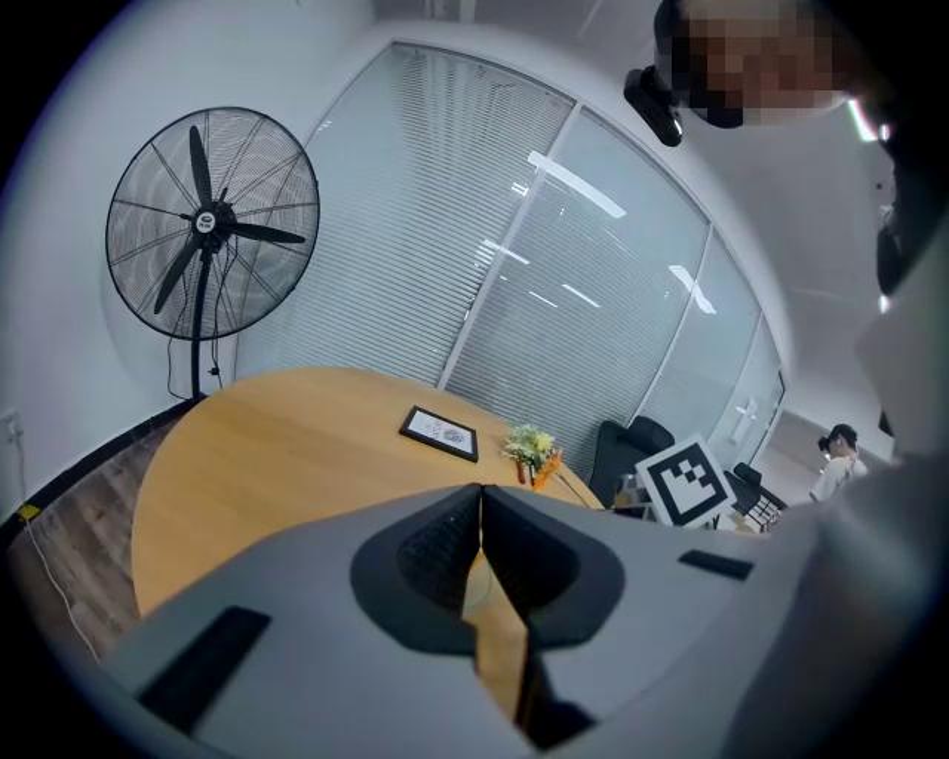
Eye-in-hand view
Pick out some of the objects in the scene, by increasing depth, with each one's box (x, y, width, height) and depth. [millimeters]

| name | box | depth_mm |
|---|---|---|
| flower bouquet | [503, 424, 59, 65] | 625 |
| black office chair | [589, 417, 86, 91] | 1051 |

